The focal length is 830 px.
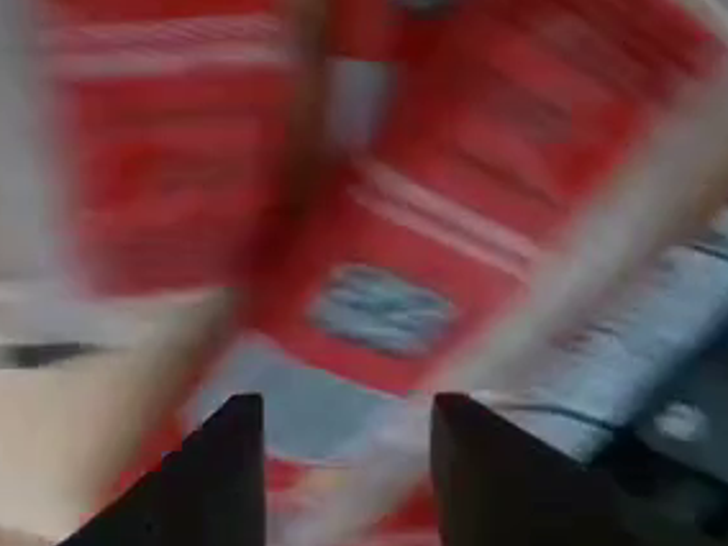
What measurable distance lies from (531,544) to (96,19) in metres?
0.10

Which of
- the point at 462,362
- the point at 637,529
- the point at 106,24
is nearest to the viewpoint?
the point at 637,529

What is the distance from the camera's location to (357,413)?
0.19 m

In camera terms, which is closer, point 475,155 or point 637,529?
point 637,529

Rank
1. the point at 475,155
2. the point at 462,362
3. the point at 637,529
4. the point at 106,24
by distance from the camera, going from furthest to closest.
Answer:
the point at 462,362, the point at 475,155, the point at 106,24, the point at 637,529

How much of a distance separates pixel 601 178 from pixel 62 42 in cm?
10.3

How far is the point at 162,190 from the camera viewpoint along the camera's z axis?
15.2 centimetres

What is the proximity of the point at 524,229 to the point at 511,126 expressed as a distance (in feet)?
0.07

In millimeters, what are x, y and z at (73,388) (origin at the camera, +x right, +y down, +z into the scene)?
(-65, 26, 178)

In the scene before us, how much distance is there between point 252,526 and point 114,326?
95 mm

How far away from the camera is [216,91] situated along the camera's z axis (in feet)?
0.47

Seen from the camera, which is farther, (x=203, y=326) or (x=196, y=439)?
(x=203, y=326)

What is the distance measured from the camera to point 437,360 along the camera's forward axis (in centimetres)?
18.3

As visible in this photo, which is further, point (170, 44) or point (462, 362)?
point (462, 362)

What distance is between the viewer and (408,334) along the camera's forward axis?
6.93 inches

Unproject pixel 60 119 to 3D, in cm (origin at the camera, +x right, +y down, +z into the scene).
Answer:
(-5.3, -2.7, 13.9)

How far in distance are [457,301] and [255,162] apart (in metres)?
0.05

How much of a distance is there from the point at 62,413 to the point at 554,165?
0.12m

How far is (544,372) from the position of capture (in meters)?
0.20

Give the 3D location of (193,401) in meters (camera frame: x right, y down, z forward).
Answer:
(-0.039, 0.029, 0.185)

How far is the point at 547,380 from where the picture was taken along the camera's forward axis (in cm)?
20.3

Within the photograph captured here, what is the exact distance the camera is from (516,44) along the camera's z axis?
0.15m

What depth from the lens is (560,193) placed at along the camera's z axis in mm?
166
